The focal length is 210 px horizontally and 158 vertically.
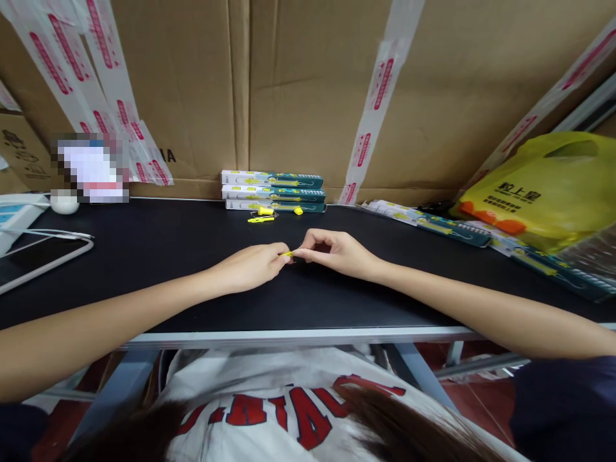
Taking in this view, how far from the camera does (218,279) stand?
19.5cm

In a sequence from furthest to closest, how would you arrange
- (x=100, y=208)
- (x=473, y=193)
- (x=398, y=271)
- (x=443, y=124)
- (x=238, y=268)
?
(x=473, y=193) → (x=443, y=124) → (x=100, y=208) → (x=398, y=271) → (x=238, y=268)

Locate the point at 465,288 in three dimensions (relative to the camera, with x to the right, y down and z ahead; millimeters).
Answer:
(172, 87, 273)

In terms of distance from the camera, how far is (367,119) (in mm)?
433

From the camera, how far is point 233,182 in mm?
425

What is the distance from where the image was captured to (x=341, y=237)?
27.9 centimetres

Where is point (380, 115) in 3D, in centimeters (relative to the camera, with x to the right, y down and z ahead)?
(12.8, -28.3, 43.2)

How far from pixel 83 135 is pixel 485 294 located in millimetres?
673

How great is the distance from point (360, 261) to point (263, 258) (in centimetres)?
12.2

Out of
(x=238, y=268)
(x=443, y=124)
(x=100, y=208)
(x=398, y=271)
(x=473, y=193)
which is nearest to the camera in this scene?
(x=238, y=268)

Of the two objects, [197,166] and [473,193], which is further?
[473,193]

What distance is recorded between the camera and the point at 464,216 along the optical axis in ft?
1.88

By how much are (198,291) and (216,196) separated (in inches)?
14.28

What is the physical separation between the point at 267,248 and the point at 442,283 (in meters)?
0.21

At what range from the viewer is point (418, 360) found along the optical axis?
1.397 ft

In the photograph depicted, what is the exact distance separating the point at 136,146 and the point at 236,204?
9.45 inches

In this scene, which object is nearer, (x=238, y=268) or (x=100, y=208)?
(x=238, y=268)

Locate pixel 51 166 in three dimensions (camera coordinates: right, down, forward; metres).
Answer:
(-0.508, -0.172, 0.333)

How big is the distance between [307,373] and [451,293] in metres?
0.21

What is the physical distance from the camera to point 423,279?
0.28 metres

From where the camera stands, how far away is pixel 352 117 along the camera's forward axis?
0.42 metres

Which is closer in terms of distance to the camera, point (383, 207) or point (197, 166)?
point (197, 166)

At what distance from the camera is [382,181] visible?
55.3 centimetres
